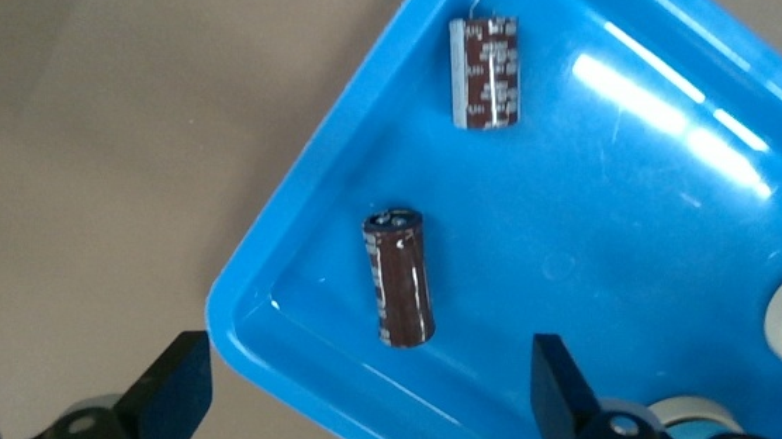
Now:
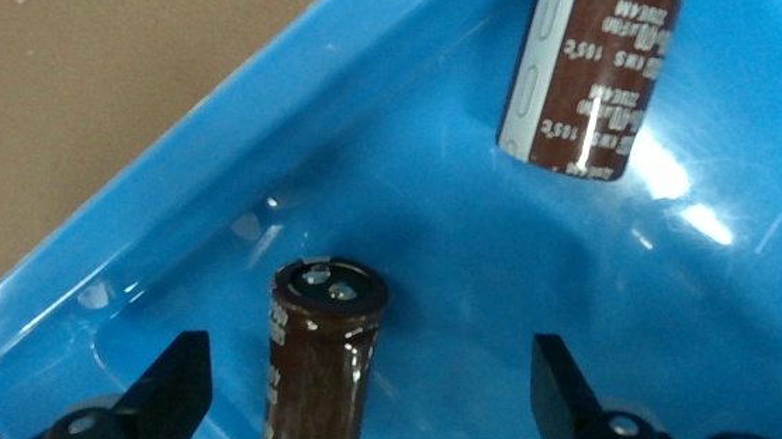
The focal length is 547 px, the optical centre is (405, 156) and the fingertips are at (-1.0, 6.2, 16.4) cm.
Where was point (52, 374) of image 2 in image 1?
[255, 315]
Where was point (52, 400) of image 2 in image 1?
[259, 326]
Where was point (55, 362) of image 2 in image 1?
[255, 308]
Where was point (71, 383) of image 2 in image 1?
[265, 318]
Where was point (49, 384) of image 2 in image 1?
[255, 319]
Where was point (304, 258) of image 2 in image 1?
[374, 212]
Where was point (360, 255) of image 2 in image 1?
[403, 204]
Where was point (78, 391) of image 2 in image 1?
[269, 322]
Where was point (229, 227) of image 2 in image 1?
[330, 210]
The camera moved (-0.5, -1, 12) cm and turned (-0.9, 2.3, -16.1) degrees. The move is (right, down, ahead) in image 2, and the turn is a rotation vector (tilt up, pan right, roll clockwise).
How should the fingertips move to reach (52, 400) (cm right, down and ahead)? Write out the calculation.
In image 1: (259, 326)
Lens distortion: small
With the camera's turn undone = (259, 326) rotated by (0.9, -2.3, 16.1) degrees = (195, 268)
Parallax in x = 195 − 52 = 143 px
Pixels from centre = 195 − 405 = -210 px
Depth = (focal length × move right − pixels from centre × move ahead) / parallax = (547 × (-0.5) − (-210) × 12) / 143 = (-273.5 − (-2520)) / 143 = 2246.5 / 143 = 15.7 cm
Right of the camera = (x − centre x) × depth / focal length = (52 − 405) × 15.7 / 547 = -10.1 cm
Down from the camera = (y − centre y) × depth / focal length = (400 − 156) × 15.7 / 547 = 7.0 cm
From the fingertips = (right, down, depth) − fingertips = (-10.1, 7.0, 15.7) − (-1.0, 6.2, 16.4) = (-9.1, 0.8, -0.7) cm
Would closing now pinch that exact spot? no
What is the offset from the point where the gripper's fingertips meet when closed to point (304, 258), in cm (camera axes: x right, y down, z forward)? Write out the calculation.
In image 1: (374, 212)
Lens distortion: small
With the camera's turn undone = (374, 212) rotated by (0.9, -2.3, 16.1) degrees = (339, 190)
Parallax in y = 190 − 258 = -68 px
Pixels from centre = 190 − 156 = 34 px
Depth = (focal length × move down − pixels from centre × move ahead) / parallax = (547 × (-1) − 34 × 12) / (-68) = (-547 − 408) / (-68) = -955 / (-68) = 14.0 cm
Right of the camera = (x − centre x) × depth / focal length = (304 − 405) × 14.0 / 547 = -2.6 cm
Down from the camera = (y − centre y) × depth / focal length = (258 − 156) × 14.0 / 547 = 2.6 cm
From the fingertips = (right, down, depth) − fingertips = (-2.6, 2.6, 14.0) − (-1.0, 6.2, 16.4) = (-1.6, -3.6, -2.4) cm
Would closing now pinch that exact spot? no
